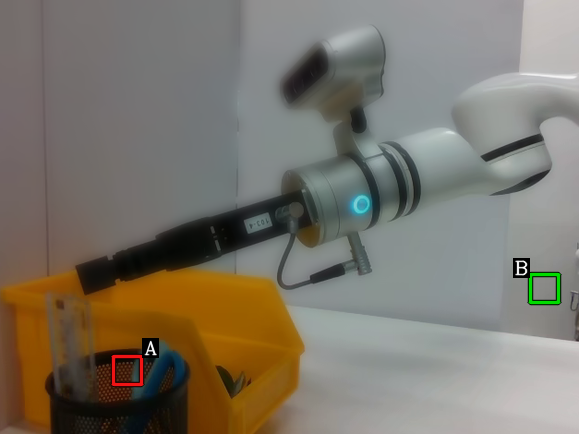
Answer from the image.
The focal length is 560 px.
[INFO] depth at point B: 2282 mm
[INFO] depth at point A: 375 mm
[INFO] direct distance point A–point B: 2222 mm
